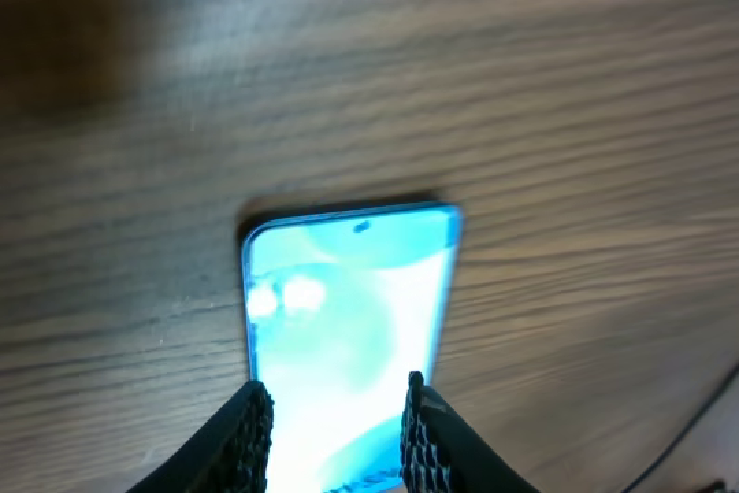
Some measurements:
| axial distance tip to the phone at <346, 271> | 64 mm |
